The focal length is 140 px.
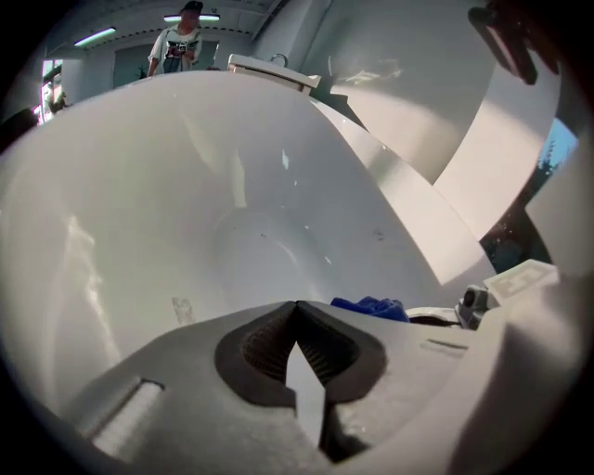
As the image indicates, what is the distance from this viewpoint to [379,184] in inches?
15.64

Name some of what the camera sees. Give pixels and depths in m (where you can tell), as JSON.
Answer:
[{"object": "basin", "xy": [240, 222], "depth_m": 0.531}, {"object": "blue cloth", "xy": [372, 307]}]

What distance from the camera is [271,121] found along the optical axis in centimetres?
45.7

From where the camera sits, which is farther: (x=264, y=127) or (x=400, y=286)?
(x=264, y=127)

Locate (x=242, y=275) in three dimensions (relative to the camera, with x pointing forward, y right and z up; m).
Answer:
(0.418, -0.168, -0.125)

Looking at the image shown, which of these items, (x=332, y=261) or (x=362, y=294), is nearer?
(x=362, y=294)

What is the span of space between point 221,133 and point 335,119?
1.499 feet

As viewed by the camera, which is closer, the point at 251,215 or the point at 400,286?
the point at 400,286

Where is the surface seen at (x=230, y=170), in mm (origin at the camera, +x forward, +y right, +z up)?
(450, -234, 235)

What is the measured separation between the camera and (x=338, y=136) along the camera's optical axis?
1.602 ft

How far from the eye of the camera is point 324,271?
507 mm

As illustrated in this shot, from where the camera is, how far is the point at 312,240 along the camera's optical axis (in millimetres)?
580

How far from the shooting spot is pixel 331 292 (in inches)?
18.06

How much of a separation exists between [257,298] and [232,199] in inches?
14.36

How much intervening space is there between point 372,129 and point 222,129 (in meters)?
0.660

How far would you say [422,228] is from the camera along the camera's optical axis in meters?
0.305

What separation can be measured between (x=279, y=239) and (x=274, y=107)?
1.768 ft

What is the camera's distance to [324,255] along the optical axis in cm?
54.2
